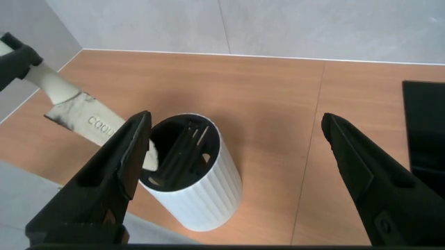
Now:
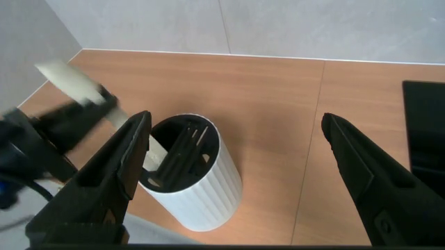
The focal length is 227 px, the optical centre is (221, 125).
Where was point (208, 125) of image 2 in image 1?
[208, 125]
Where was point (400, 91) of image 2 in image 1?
[399, 91]
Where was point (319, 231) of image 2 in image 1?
[319, 231]
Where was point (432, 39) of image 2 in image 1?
[432, 39]
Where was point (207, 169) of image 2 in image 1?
[207, 168]
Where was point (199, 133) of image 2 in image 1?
[199, 133]
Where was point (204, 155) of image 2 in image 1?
[204, 155]
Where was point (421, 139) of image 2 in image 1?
[421, 139]
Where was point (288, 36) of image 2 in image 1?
[288, 36]
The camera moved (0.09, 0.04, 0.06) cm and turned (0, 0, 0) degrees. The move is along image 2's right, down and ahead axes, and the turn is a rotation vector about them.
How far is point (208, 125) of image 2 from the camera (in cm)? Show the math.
In image 1: (208, 125)
Lens distortion: small
With the camera's turn undone = (208, 125) rotated by (0, 0, 0) degrees = (208, 125)
Shift in x = 208 − 208 = 0 px, too small to triangulate
Estimated depth ≈ 41.1 cm
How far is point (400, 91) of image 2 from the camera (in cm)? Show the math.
In image 1: (399, 91)
Lens distortion: small
With the camera's turn undone = (399, 91) rotated by (0, 0, 0) degrees = (399, 91)
Shift in x = 399 − 400 = -1 px, too small to triangulate
Estimated depth ≈ 54.7 cm
